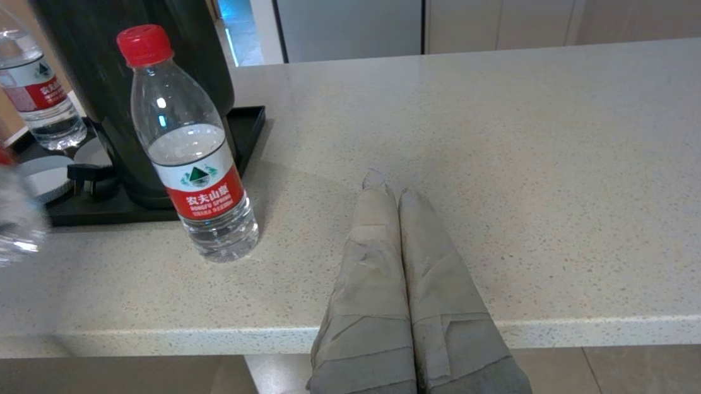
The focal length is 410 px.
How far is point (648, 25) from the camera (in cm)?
134.2
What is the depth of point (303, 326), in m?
0.330
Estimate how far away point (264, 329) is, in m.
0.332
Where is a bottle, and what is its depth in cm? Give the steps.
Position in the image: (4, 45)
Opposite edges: (0, 86), (43, 57)
Size in pixels = sqrt((43 - 0)^2 + (86 - 57)^2) = 52 px
Physical size: about 6.2 cm
Depth = focal length * physical size / size in pixels = 410 * 6.2 / 52 = 48.9 cm
